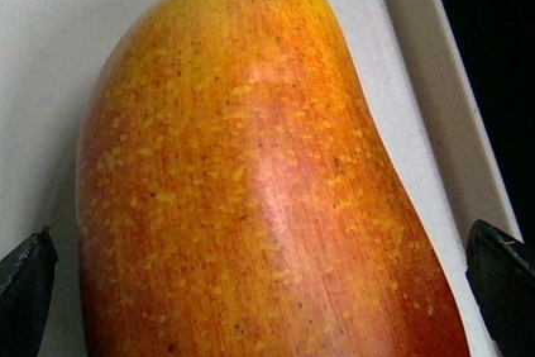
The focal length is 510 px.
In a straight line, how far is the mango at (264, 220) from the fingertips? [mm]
32 mm

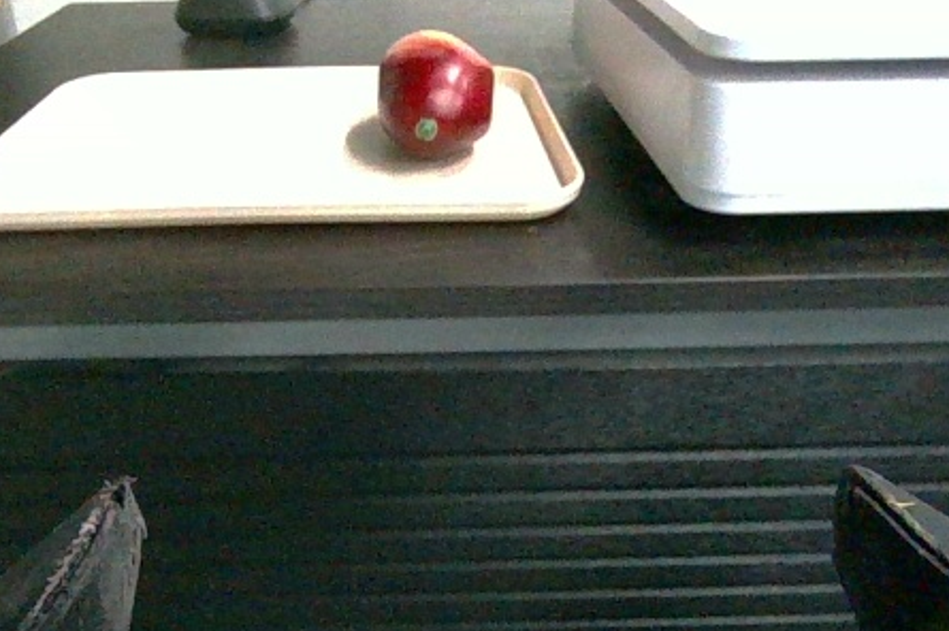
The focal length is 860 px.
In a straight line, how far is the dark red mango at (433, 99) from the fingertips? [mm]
346 mm

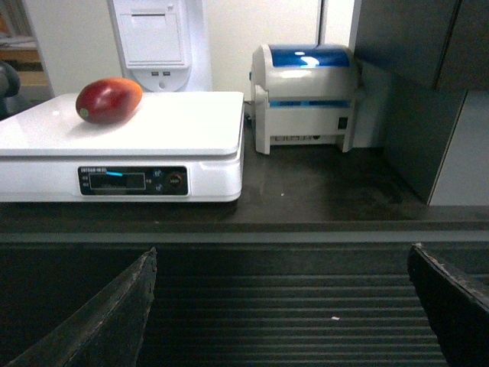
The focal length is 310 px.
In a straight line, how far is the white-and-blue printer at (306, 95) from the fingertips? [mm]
433 mm

